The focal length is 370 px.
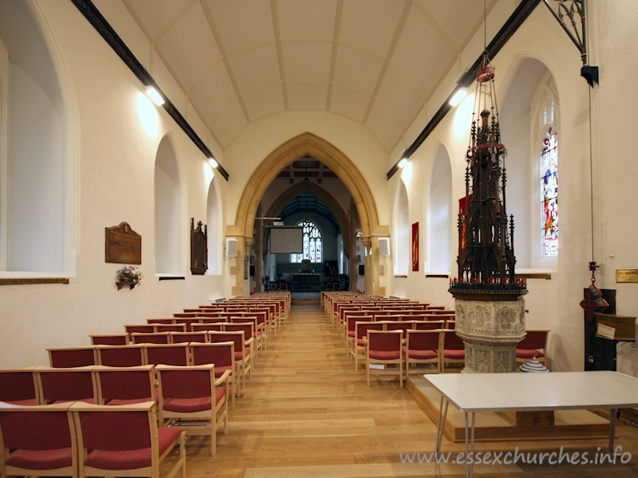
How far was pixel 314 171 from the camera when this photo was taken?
19092 mm

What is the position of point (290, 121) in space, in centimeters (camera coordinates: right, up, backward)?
(-101, 420, -1308)

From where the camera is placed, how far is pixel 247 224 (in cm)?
1324

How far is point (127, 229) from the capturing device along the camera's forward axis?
18.5 ft

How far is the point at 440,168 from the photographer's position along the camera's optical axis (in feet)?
31.1

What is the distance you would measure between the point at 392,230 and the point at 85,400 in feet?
37.4

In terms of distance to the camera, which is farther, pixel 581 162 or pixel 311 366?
pixel 311 366

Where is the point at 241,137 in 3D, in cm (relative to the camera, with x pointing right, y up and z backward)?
(-277, 359, -1300)

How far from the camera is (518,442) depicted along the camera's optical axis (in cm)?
285

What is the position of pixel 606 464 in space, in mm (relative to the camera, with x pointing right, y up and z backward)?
(1990, -1565, -2581)

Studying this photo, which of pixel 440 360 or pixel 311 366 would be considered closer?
pixel 440 360

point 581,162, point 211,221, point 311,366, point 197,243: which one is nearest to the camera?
point 581,162

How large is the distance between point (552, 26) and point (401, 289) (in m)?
8.32

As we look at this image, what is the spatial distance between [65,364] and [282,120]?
11264 mm

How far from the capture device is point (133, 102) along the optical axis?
6.06 m

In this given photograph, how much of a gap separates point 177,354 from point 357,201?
441 inches

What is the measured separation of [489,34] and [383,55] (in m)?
2.89

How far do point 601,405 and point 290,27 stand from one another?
28.6ft

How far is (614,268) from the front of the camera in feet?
11.9

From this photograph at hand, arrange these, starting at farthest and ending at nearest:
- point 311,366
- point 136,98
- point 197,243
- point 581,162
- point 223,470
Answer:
point 197,243, point 136,98, point 311,366, point 581,162, point 223,470

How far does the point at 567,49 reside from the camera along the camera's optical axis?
4.43 metres

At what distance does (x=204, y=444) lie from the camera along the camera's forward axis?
9.31ft

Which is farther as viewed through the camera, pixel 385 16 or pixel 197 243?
pixel 197 243
